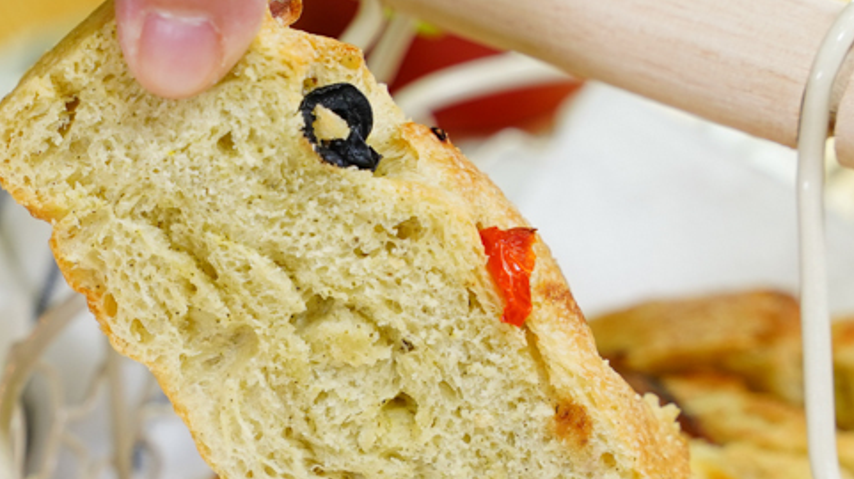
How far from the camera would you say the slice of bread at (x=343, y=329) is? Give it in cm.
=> 19.8 cm
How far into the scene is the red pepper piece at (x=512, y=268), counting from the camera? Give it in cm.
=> 19.4 cm
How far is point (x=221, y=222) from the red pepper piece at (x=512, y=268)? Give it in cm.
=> 3.1 cm
